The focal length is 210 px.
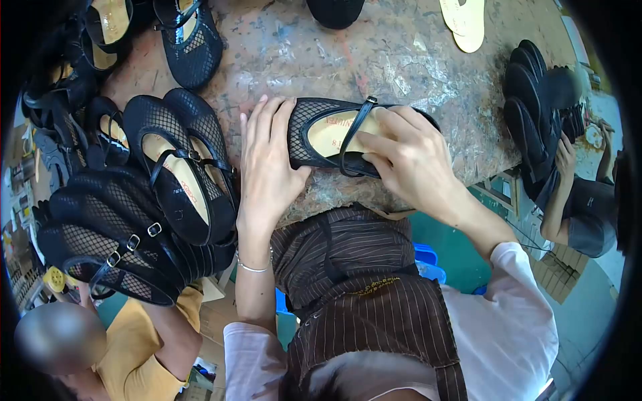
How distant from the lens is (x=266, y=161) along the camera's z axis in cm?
21.8

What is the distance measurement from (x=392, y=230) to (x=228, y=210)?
0.305 m

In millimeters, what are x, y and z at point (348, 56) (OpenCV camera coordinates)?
(42, -195, 221)

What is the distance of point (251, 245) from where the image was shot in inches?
9.49

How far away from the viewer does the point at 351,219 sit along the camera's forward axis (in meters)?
0.400

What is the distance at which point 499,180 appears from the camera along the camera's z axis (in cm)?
102.5

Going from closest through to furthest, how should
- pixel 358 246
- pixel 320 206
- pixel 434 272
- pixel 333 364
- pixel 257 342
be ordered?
pixel 333 364, pixel 257 342, pixel 320 206, pixel 358 246, pixel 434 272

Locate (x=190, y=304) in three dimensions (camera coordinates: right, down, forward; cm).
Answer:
(-39.4, 31.4, 49.5)

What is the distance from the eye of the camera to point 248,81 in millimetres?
241

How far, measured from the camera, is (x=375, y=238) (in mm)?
377

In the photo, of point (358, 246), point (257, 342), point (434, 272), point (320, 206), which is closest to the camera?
point (257, 342)

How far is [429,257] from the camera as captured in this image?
3.517 ft

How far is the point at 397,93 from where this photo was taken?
0.243 m

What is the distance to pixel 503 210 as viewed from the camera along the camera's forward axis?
1.146m

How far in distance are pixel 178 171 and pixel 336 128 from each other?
0.227m

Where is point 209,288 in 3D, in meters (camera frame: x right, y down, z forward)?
(-0.395, 0.315, 0.639)

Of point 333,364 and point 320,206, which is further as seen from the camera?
point 320,206

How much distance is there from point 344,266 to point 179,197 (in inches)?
11.06

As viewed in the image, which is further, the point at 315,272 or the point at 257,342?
the point at 315,272

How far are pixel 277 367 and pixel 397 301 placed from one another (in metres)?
0.170

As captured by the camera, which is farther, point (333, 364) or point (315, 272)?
point (315, 272)

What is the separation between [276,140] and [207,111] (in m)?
0.118

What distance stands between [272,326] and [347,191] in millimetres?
274
